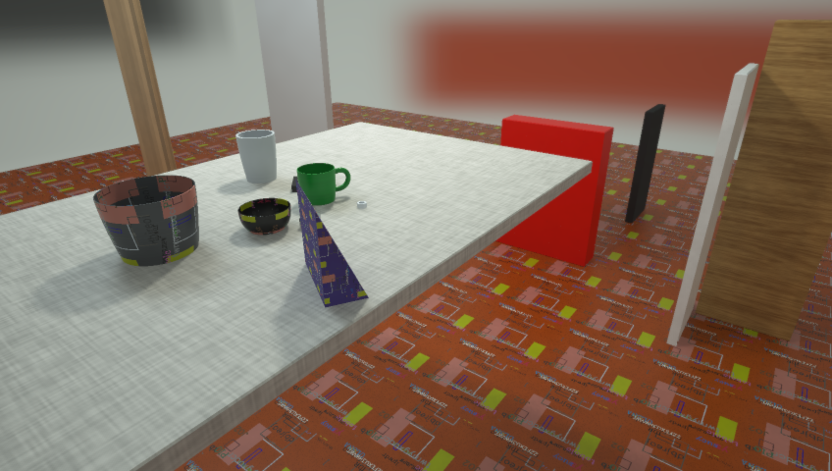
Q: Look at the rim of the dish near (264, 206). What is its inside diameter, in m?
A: 0.08
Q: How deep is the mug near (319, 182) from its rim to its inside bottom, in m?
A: 0.06
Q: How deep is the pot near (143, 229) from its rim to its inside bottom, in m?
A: 0.09
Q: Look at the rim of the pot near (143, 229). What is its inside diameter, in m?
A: 0.13
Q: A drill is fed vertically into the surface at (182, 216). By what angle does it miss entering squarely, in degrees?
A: 84
